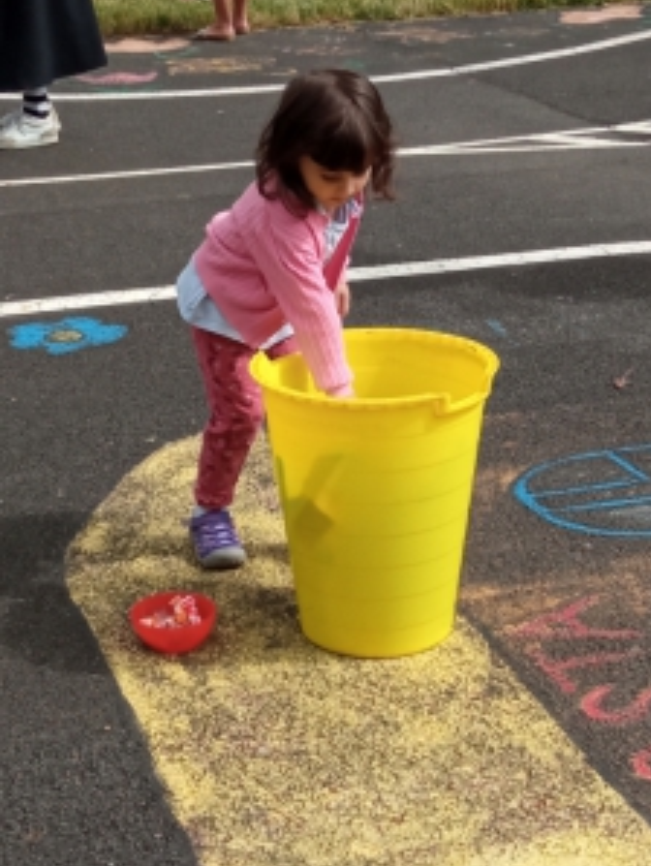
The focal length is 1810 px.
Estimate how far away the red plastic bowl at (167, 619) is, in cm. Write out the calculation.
Opposite edges: (128, 620), (216, 620)
Physical size ≈ 16.5 cm
Apparent size = 216 − 128 = 88 px
Depth = focal length × physical size / apparent size = 1810 × 16.5 / 88 = 339.4 cm
